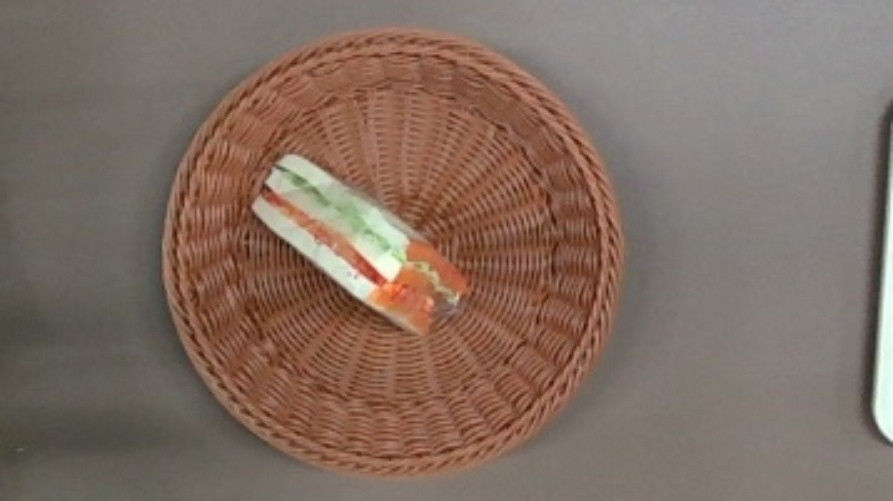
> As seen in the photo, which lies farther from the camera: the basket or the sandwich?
basket
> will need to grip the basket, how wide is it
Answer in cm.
29.4
